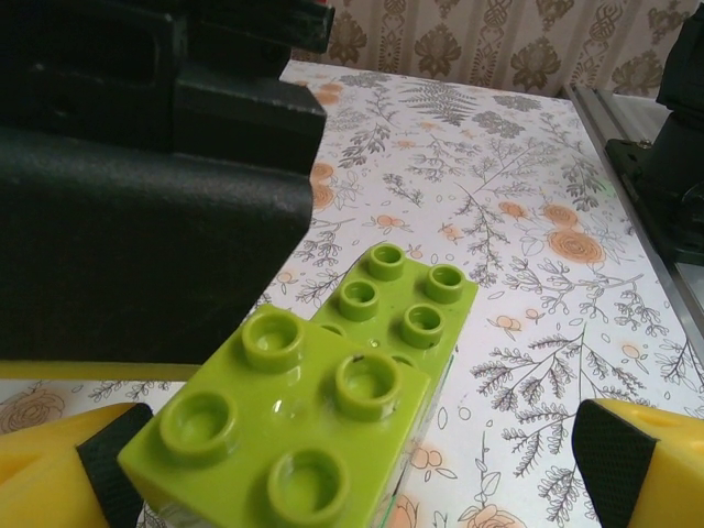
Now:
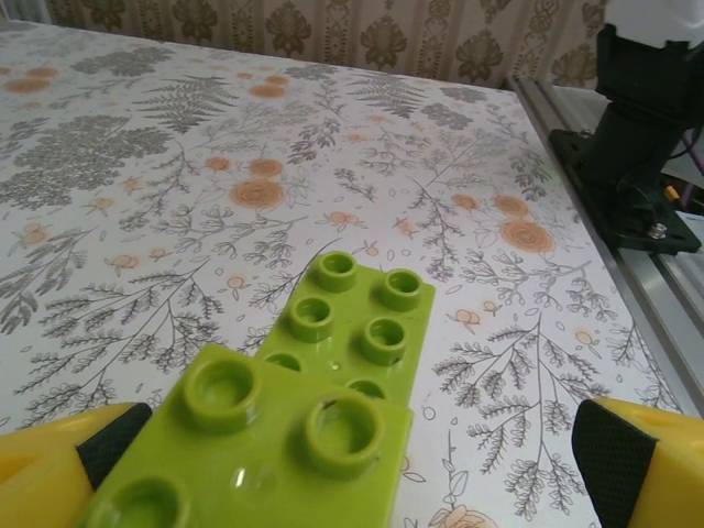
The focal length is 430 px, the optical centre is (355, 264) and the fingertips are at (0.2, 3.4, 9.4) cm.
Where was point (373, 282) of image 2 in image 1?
[418, 274]
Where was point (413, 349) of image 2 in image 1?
[449, 337]
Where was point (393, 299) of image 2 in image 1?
[435, 291]
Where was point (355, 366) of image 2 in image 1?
[393, 346]
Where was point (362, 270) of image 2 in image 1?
[409, 262]
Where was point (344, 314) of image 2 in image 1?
[388, 300]
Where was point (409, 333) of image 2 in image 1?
[446, 322]
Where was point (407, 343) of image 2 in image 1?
[443, 330]
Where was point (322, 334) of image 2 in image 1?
[366, 315]
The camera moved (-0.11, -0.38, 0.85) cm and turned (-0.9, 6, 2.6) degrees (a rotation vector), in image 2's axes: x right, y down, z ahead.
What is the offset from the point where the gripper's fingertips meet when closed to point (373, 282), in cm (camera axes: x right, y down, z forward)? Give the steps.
Same point in image 1: (418, 274)
Lens distortion: small
With the camera's turn undone = (418, 274) rotated by (0.9, -6, -2.6) degrees = (373, 265)
Parallax in y = 265 - 282 = -17 px
Pixels from centre = 265 - 264 = 1 px
Depth = (focal length * move down - pixels from centre * move ahead) / parallax = (430 * (-0.38) - 1 * 0.85) / (-17) = (-163.4 - 0.85) / (-17) = -164.25 / (-17) = 9.7 cm
Right of the camera = (x - centre x) * depth / focal length = (373 - 355) * 9.7 / 430 = 0.4 cm
Down from the camera = (y - centre y) * depth / focal length = (282 - 264) * 9.7 / 430 = 0.4 cm
From the fingertips = (right, down, depth) - fingertips = (0.4, 0.4, 9.7) - (0.2, 3.4, 9.4) = (0.2, -3.0, 0.3) cm
Would the fingertips close on that exact spot? no
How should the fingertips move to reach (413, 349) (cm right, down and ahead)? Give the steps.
Same point in image 1: (449, 337)
Lens distortion: small
With the camera's turn undone = (449, 337) rotated by (0.9, -6, -2.6) degrees = (406, 326)
Parallax in y = 326 - 349 = -23 px
Pixels from centre = 326 - 264 = 62 px
Depth = (focal length * move down - pixels from centre * move ahead) / parallax = (430 * (-0.38) - 62 * 0.85) / (-23) = (-163.4 - 52.7) / (-23) = -216.1 / (-23) = 9.4 cm
Right of the camera = (x - centre x) * depth / focal length = (413 - 355) * 9.4 / 430 = 1.3 cm
Down from the camera = (y - centre y) * depth / focal length = (349 - 264) * 9.4 / 430 = 1.9 cm
From the fingertips = (right, down, depth) - fingertips = (1.3, 1.9, 9.4) - (0.2, 3.4, 9.4) = (1.1, -1.5, 0.0) cm
Would the fingertips close on that exact spot? maybe
